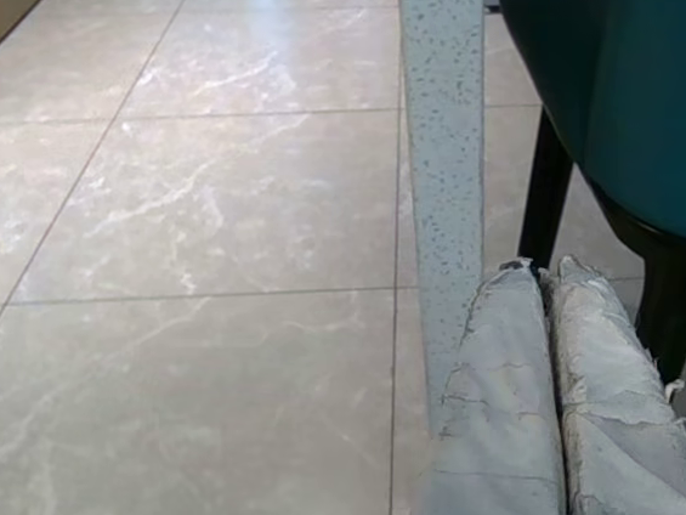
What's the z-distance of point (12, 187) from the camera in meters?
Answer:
about 1.60 m
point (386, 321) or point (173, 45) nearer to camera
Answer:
point (386, 321)
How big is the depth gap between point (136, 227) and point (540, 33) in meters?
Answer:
about 0.92 m
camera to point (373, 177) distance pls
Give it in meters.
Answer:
about 1.50 m
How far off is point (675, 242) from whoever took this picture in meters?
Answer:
about 0.39 m
